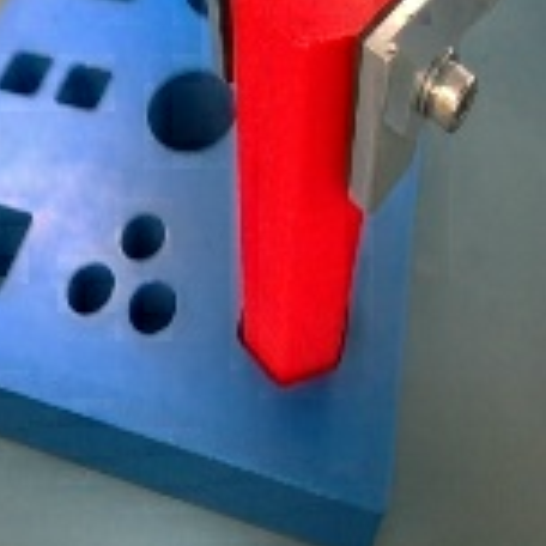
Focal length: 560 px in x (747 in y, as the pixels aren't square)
Tell me the distance from the camera to the spot at pixel (440, 281).
A) 28.7 centimetres
B) 51.1 centimetres
Answer:
A
Tell me the distance from the camera to the spot at pixel (73, 123).
A) 13.0 centimetres
B) 26.4 centimetres
C) 18.5 centimetres
D) 37.5 centimetres
Answer:
B
What's the distance to the spot at pixel (156, 84) from the camera position?
A) 19.2 centimetres
B) 13.4 centimetres
C) 27.4 centimetres
Answer:
C
Give the depth of the spot at pixel (422, 425) relative to the camera.
A) 25.6 centimetres
B) 58.8 centimetres
C) 16.9 centimetres
D) 38.8 centimetres
Answer:
A
